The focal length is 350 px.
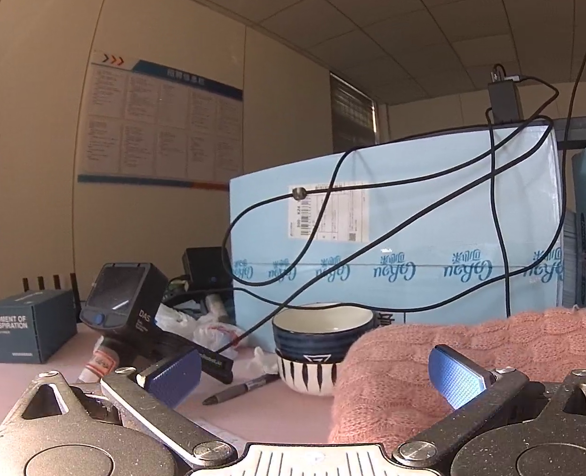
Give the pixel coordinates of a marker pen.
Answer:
[239,391]

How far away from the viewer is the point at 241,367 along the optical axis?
444mm

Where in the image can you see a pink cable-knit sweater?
(413, 362)

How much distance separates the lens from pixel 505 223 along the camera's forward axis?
29.5 cm

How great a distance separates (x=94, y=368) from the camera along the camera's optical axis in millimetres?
276

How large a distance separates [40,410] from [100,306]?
0.877 feet

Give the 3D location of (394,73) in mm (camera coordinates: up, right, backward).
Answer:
(1711, 1014, -3244)

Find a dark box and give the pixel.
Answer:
(30, 332)

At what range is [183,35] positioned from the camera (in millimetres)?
1989

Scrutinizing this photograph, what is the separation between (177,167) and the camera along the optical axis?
1.97 meters

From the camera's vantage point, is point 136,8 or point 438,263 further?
point 136,8

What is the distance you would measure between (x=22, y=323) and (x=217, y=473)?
1.787 feet

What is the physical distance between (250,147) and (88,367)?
89.32 inches

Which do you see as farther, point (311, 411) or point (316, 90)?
point (316, 90)

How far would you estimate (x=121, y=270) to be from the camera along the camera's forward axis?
330 mm

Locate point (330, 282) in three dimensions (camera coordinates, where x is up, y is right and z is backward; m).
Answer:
(-0.056, 0.048, -0.442)

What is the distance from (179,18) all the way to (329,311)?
92.59 inches

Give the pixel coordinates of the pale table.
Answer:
(268,409)

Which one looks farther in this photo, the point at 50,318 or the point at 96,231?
the point at 96,231

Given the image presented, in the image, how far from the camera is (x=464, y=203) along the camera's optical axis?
1.072 ft

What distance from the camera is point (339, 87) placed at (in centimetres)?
341.3
